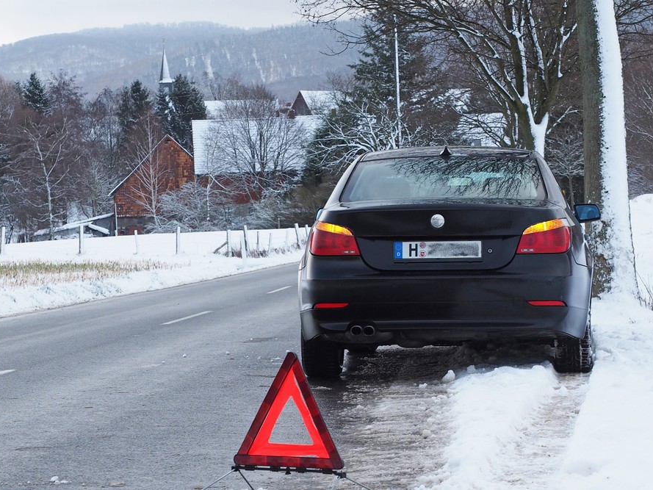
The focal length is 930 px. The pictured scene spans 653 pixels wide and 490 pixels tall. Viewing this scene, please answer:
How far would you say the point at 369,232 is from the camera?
6.12 metres

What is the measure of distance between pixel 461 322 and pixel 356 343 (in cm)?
78

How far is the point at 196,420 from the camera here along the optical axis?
5871mm

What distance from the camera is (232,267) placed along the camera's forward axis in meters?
29.3

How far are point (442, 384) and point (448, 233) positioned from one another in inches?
47.1

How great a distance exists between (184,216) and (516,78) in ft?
186

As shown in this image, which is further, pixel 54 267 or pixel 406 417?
pixel 54 267

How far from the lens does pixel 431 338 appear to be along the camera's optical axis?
619cm

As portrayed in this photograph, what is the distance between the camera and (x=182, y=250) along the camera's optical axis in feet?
135

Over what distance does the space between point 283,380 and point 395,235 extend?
216cm

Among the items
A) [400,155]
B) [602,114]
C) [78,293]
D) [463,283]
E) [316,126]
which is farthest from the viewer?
[316,126]

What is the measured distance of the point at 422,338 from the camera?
6.19m

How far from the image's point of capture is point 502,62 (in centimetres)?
2043

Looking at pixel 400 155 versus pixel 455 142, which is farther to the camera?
pixel 455 142

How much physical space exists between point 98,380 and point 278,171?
227ft

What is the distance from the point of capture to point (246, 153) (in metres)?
77.8

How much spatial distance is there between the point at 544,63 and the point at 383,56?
41257 millimetres

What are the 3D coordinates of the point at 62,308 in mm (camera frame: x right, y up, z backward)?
(-4574, -1096, -16121)

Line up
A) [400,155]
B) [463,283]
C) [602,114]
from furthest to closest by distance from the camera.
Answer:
[602,114], [400,155], [463,283]

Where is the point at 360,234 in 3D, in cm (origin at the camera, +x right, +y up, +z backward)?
(22, 7, -614)

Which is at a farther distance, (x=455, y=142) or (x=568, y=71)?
(x=455, y=142)

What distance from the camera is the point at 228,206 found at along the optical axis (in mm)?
73011

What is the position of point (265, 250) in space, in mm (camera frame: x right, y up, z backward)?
(-2532, -214, -38525)
